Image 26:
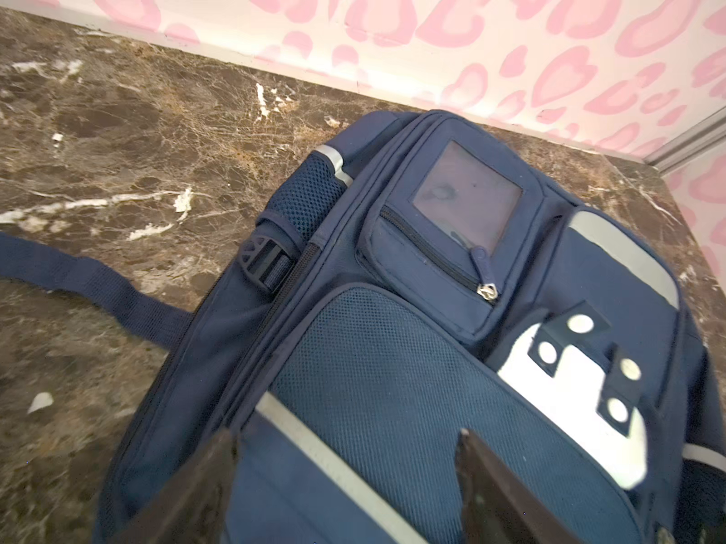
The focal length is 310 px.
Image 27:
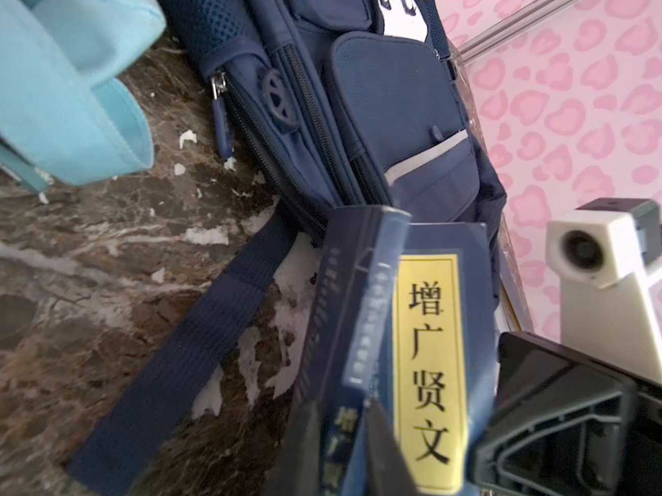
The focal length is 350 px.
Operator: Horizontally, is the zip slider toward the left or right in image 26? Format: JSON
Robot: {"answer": "right"}
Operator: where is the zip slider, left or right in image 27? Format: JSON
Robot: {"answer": "left"}
